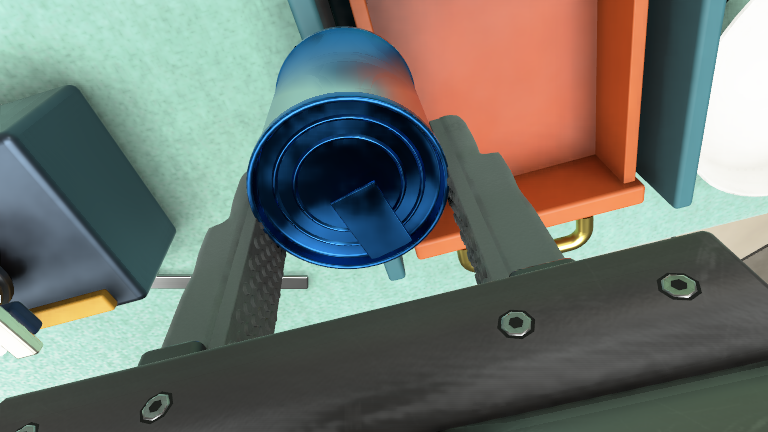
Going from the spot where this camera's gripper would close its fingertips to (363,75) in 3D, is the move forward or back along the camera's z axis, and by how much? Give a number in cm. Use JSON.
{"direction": "back", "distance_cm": 3.0}

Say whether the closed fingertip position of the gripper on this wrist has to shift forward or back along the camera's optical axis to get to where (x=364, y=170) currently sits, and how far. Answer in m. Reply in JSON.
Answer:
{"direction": "back", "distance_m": 0.030}

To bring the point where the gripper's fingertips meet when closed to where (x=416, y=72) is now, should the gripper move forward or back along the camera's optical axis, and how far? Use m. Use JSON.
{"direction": "forward", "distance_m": 0.144}

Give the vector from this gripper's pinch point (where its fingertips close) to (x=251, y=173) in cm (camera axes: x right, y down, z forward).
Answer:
(-2.4, 0.5, -3.6)

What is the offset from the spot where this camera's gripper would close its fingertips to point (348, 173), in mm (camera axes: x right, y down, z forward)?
(-1, 5, -30)

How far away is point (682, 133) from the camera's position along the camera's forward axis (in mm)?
267

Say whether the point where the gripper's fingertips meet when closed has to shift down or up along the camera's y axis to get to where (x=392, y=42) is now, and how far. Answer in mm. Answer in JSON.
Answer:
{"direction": "up", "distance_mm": 92}

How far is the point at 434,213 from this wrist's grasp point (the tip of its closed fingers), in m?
0.04

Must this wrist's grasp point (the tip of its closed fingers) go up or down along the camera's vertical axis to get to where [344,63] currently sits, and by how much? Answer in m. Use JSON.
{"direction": "up", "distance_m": 0.027}

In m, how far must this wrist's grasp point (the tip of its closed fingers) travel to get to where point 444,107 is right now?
0.18

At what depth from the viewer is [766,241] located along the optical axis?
152.9cm

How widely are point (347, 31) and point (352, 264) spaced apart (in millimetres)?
82

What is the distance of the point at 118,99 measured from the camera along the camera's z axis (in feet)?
1.02

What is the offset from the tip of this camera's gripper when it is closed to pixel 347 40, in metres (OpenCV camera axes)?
(-0.003, -0.042, -0.002)

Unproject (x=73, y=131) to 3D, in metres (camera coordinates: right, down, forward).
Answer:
(-0.193, -0.053, 0.284)

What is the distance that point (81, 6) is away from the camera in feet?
0.91

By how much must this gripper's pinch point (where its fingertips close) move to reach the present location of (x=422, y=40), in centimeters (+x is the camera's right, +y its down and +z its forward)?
(3.3, -9.3, 13.2)

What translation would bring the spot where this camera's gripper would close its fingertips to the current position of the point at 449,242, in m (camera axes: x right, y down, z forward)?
(0.054, 0.034, 0.166)

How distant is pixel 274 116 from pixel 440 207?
5.0 cm

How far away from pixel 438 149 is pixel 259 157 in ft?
0.15
